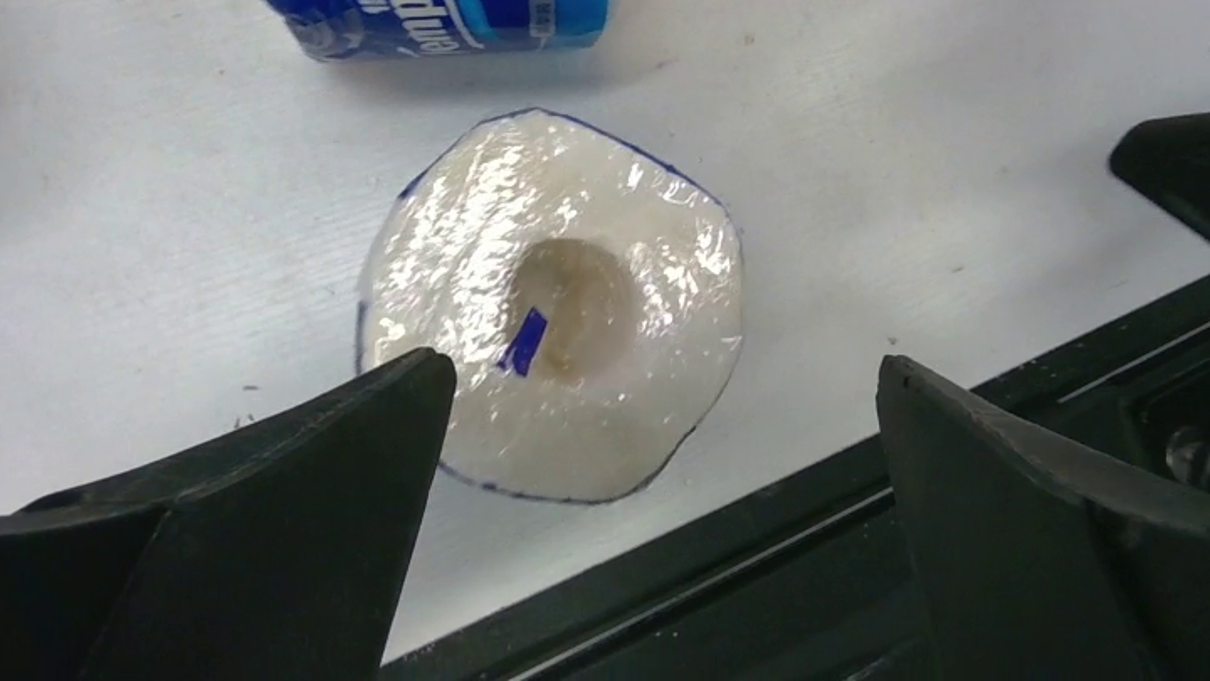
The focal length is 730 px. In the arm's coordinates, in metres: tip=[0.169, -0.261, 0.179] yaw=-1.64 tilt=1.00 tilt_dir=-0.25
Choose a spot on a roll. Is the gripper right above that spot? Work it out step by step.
Roll: at (553, 269)
Going straight down, the gripper lands at: (616, 363)
Error right in the picture ~ -0.018 m
Error up in the picture ~ 0.026 m
Picture right, in the arm's axes = (cos(yaw), sin(yaw)) = (cos(-1.64), sin(-1.64)) = (-0.069, -0.998)
Picture up, in the arm's axes = (-sin(yaw), cos(yaw)) = (0.998, -0.069)
Move = error right * picture right + error up * picture up = -0.018 * (-0.069, -0.998) + 0.026 * (0.998, -0.069) = (0.027, 0.016) m
New position = tip + move = (0.169, -0.261) + (0.027, 0.016) = (0.196, -0.245) m
Distance to move = sqrt(0.027**2 + 0.016**2) = 0.031 m
Lined up (within 0.02 m)? 0.031 >= 0.02, so no
